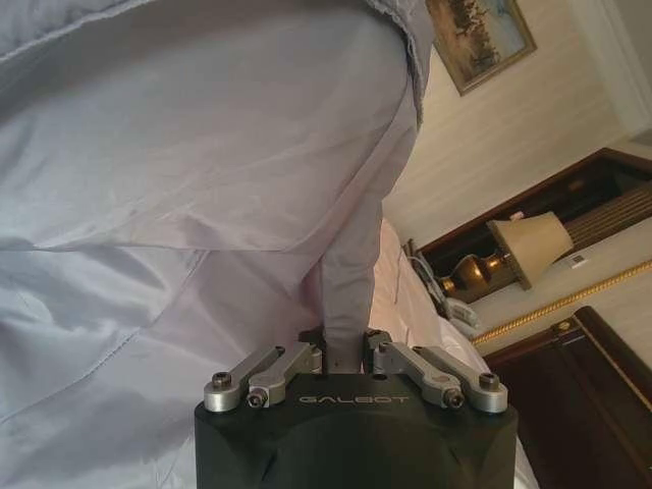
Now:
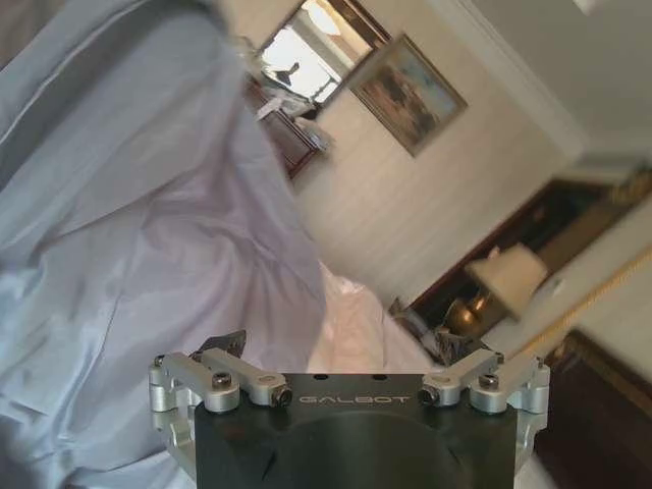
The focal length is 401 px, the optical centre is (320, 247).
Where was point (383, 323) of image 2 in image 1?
[399, 261]
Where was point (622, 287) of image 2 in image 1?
[648, 277]
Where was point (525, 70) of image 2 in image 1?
[614, 18]
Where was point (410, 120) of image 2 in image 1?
[468, 53]
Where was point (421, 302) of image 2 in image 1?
[431, 248]
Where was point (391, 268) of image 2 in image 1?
[409, 209]
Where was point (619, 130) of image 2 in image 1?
out of view
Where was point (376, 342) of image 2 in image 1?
[390, 280]
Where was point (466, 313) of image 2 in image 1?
[476, 269]
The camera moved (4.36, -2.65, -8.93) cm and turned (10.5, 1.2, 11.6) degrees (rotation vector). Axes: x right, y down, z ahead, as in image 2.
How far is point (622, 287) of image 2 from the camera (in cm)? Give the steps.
Match in image 1: (648, 277)
Lens distortion: small
Corrected for the turn = (648, 277) rotated by (-10.5, -1.2, -11.6) degrees = (646, 284)
Disparity in x = 646 - 622 = 24 px
Pixels from centre = 646 - 320 = 326 px
Depth = (focal length * move right - pixels from centre * move ahead) / disparity = (401 * 4.36 - 326 * (-8.93)) / 24 = (1748.36 - (-2911.18)) / 24 = 4659.54 / 24 = 194.1 cm
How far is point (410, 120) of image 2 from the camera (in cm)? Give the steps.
Match in image 1: (468, 53)
Lens distortion: small
Corrected for the turn = (468, 53) rotated by (-10.5, -1.2, -11.6) degrees = (417, 115)
Disparity in x = 417 - 410 = 7 px, too small to triangulate
Depth by eye: about 339.9 cm
